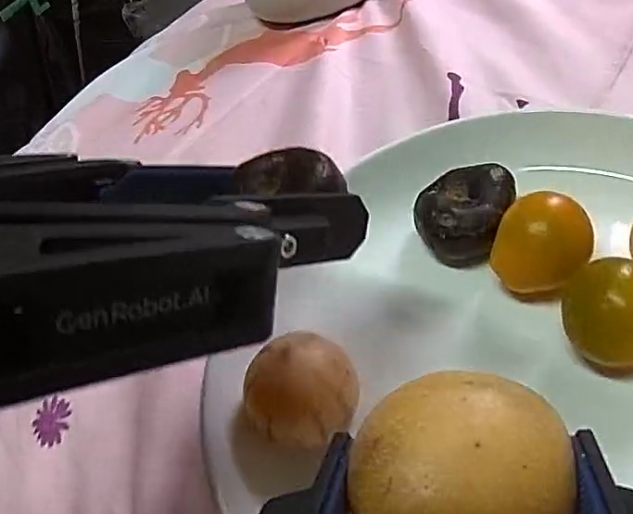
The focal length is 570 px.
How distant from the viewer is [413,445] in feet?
0.324

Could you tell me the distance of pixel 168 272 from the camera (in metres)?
0.084

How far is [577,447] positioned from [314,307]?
156mm

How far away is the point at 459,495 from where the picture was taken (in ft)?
0.295

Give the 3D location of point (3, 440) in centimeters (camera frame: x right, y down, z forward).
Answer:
(-18.2, 9.3, 27.3)

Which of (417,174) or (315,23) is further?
(315,23)

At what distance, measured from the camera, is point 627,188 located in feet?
0.754

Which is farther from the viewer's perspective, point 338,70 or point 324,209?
point 338,70

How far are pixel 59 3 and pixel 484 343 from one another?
6.117ft

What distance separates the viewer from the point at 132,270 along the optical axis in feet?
0.261

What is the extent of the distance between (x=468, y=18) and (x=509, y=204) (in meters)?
0.242

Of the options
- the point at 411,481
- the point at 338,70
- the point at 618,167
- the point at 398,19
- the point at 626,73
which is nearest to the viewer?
the point at 411,481

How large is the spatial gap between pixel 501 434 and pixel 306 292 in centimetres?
15.8

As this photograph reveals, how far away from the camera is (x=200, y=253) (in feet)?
0.283

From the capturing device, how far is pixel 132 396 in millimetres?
263

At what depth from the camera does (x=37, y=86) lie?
72.86 inches

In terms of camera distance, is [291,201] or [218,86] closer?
[291,201]

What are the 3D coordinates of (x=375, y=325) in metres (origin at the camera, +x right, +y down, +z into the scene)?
(0.025, 0.029, 0.236)

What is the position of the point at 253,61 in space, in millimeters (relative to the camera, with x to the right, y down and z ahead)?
(-59, -163, 463)

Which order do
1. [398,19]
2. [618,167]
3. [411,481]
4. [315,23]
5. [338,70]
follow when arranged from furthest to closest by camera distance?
[315,23], [398,19], [338,70], [618,167], [411,481]

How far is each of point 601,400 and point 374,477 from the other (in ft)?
0.402

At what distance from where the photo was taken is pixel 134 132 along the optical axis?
1.443ft
